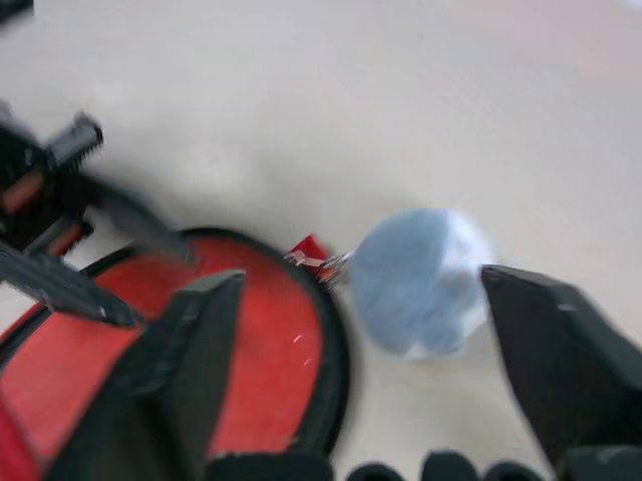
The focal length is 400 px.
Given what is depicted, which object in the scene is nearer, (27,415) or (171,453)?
(171,453)

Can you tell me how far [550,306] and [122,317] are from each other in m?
0.149

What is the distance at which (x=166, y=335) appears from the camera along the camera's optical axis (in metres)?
0.068

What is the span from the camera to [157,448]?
6.0 cm

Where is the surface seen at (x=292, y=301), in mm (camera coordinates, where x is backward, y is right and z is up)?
(-225, -13, -35)

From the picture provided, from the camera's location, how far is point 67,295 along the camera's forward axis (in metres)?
0.145

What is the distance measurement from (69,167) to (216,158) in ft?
0.438

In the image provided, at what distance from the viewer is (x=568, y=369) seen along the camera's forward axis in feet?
0.231

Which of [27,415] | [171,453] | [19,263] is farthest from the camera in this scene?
[27,415]

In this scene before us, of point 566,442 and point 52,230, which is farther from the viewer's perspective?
point 52,230

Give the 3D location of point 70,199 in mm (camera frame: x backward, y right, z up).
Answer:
(-183, -115, 19)

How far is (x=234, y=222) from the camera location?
0.270 metres

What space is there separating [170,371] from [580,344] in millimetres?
68

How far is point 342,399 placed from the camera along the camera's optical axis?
195 mm

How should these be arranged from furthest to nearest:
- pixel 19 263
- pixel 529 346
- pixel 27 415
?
pixel 27 415
pixel 19 263
pixel 529 346

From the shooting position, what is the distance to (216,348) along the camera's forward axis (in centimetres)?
7.9

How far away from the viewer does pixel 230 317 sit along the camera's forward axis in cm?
9.3

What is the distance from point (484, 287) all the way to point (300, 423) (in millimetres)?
126

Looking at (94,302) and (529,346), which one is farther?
(94,302)

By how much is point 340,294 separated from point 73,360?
0.154 m

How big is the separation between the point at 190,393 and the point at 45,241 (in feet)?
0.502

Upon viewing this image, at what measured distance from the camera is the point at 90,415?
53mm

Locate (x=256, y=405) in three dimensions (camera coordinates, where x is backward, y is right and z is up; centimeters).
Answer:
(-19.6, -3.0, -8.2)
